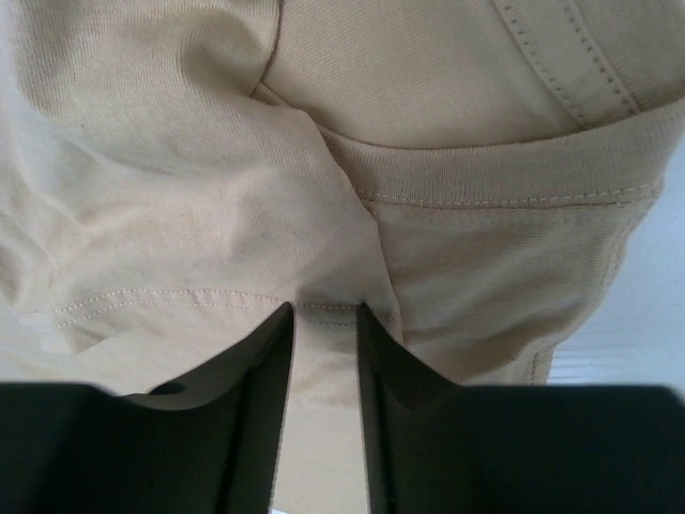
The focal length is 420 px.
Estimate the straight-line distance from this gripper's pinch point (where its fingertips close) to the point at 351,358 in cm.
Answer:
3.1

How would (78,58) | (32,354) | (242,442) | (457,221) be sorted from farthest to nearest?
(32,354), (457,221), (78,58), (242,442)

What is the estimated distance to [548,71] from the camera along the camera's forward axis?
8.7 centimetres

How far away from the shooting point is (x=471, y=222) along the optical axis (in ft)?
0.374

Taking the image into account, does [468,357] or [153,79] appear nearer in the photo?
[153,79]

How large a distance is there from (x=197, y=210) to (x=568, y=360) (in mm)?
134

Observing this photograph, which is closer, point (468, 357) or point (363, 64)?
point (363, 64)

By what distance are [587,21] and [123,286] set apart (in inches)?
6.76

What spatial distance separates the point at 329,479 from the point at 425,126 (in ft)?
0.781

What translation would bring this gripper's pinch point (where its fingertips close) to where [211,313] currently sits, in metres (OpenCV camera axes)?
(-0.047, 0.004, 0.021)

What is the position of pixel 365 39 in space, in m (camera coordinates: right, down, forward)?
(0.005, -0.050, 0.093)

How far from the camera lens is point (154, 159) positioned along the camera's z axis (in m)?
0.109

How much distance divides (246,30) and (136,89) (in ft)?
0.094

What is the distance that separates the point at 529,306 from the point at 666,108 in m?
0.064

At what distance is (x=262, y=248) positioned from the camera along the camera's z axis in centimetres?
13.5

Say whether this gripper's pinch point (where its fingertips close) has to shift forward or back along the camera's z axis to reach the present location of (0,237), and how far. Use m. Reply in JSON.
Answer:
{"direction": "forward", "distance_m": 0.024}

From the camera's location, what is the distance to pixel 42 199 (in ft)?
0.488

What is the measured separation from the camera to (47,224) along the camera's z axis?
161 millimetres

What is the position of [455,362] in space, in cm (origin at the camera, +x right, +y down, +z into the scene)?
(4.1, 3.6, 15.4)

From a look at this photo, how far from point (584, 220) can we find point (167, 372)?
20.4 cm

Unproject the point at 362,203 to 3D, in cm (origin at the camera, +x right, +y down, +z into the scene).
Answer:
(0.5, -1.7, 11.8)

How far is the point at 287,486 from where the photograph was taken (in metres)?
0.298

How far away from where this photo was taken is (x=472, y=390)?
0.034 m

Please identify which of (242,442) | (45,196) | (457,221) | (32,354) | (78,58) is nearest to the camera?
(242,442)

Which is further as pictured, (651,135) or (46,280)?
(46,280)

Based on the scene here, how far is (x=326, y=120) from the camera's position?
4.28 inches

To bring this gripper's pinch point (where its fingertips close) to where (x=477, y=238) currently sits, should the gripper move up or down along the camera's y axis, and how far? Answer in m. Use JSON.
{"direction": "up", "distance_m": 0.024}
